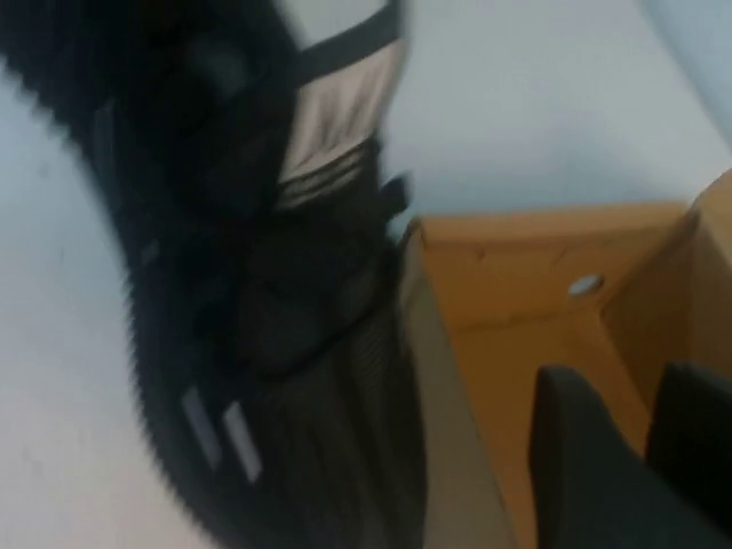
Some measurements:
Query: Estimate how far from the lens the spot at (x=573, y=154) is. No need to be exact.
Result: From the viewpoint of this photo, the spot at (x=573, y=154) is 57 cm away.
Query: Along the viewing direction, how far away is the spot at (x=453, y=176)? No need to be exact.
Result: The range from the camera to the spot at (x=453, y=176) is 54 cm.
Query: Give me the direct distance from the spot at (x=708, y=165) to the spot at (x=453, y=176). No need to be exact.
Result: Taking depth into account, the spot at (x=708, y=165) and the spot at (x=453, y=176) are 23 cm apart.
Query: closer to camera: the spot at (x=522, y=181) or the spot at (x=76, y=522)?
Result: Between the spot at (x=522, y=181) and the spot at (x=76, y=522), the lens is nearest to the spot at (x=76, y=522).
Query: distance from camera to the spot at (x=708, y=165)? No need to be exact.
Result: By my estimate, the spot at (x=708, y=165) is 60 cm from the camera.
